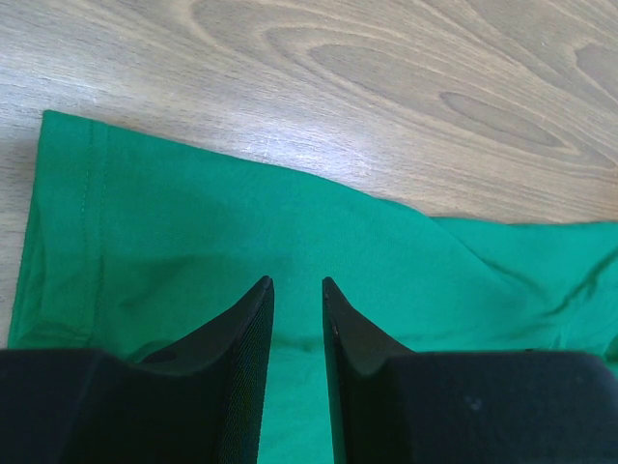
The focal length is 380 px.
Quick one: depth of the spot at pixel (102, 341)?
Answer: 15.8 cm
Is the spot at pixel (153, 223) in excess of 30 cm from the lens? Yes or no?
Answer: no
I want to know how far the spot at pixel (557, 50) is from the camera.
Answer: 28.6 cm
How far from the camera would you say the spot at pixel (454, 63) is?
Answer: 23.6 cm
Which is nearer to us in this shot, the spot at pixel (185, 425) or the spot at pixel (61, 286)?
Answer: the spot at pixel (185, 425)
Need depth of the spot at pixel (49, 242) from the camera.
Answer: 13.9 cm
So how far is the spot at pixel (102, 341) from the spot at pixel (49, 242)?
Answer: 4.7 cm
